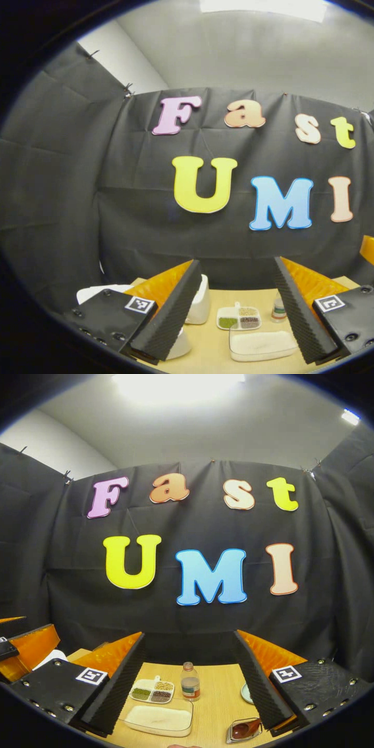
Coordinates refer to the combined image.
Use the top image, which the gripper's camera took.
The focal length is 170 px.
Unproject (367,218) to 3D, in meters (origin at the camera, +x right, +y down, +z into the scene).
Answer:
(0.911, 0.195, 0.449)

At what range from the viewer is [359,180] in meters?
0.502

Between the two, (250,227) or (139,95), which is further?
(139,95)

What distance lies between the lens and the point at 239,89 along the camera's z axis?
77.1cm

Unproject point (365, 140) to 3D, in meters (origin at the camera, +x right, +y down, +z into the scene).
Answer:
(0.993, -0.338, 0.494)

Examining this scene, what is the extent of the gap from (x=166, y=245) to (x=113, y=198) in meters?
0.375

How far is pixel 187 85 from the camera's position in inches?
80.29

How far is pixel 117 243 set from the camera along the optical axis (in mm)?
778

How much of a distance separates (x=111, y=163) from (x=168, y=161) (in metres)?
0.320

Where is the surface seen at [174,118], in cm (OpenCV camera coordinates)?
(-8.5, -40.6, 81.7)

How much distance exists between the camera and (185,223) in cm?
72.3

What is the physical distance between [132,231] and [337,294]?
0.821 metres

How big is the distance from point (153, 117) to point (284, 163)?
74.1 cm

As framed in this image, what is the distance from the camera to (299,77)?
1.245m

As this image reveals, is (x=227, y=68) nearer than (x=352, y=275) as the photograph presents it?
No

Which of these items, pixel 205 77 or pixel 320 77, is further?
pixel 205 77

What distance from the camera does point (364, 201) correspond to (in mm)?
479

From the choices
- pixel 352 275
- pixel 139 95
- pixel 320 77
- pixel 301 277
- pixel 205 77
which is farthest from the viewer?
pixel 205 77

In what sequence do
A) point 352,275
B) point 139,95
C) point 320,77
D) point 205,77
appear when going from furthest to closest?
point 205,77
point 320,77
point 139,95
point 352,275

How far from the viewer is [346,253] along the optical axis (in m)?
0.470

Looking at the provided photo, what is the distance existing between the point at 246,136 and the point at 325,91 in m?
1.878

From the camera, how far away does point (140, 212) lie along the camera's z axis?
766 mm

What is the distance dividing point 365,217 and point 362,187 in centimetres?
19.9
